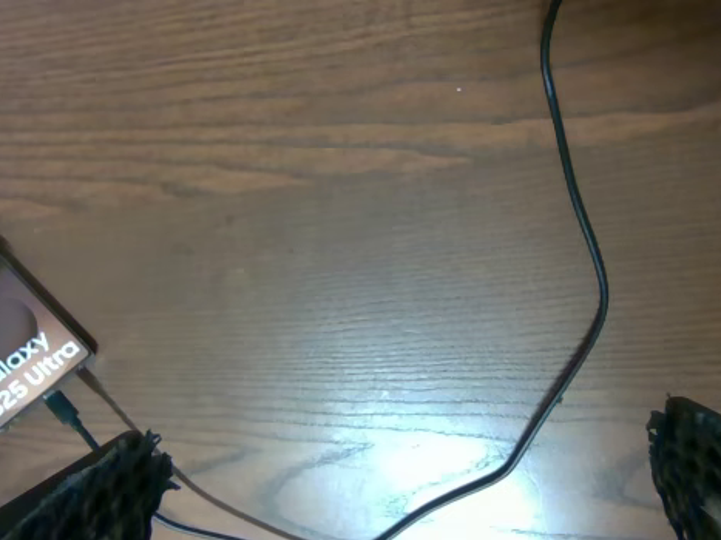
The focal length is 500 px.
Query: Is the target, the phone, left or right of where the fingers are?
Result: Left
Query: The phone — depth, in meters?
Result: Approximately 0.365 metres
